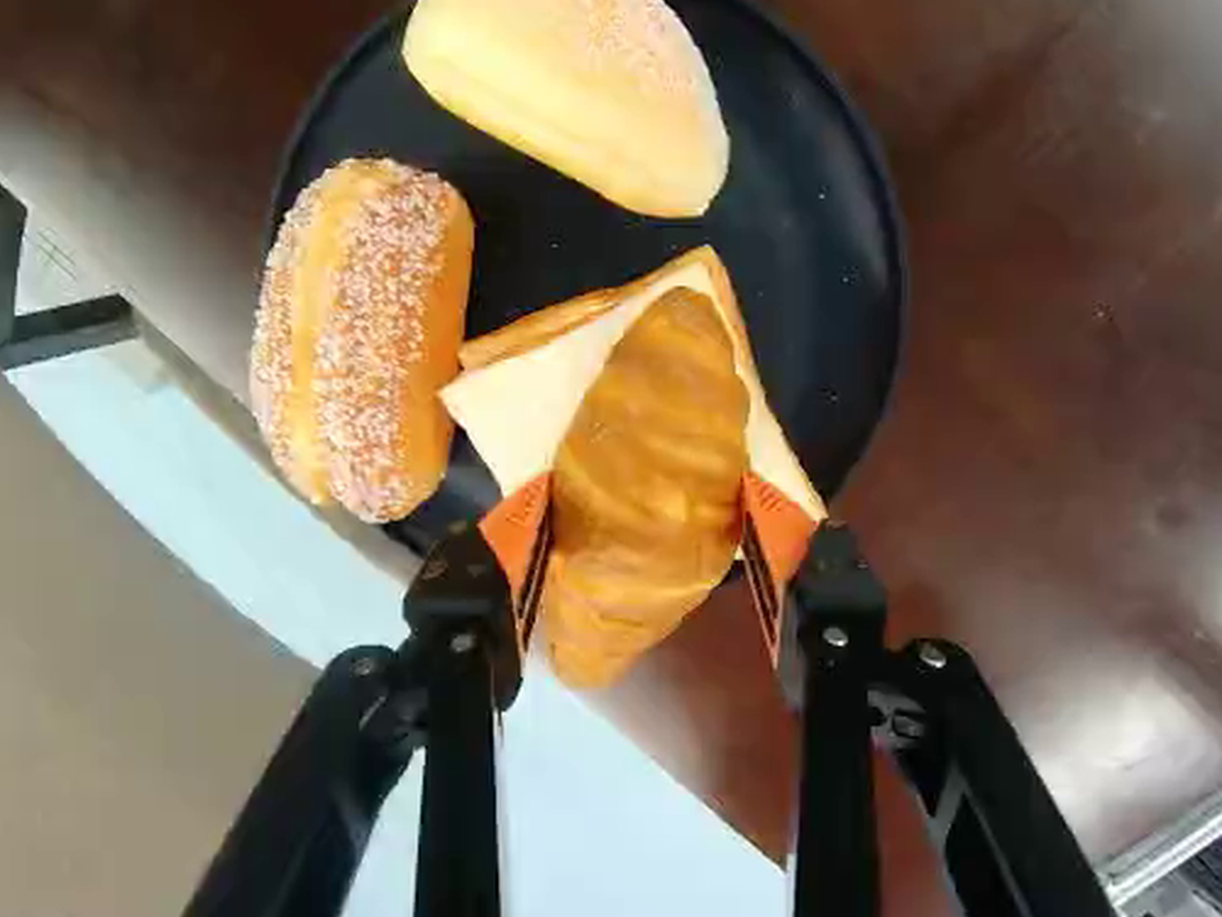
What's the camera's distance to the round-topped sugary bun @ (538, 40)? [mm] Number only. 169
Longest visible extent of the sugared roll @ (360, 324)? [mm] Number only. 121
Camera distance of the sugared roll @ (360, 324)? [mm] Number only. 191
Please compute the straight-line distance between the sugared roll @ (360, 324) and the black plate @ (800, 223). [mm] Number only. 160
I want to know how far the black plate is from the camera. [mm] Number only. 219
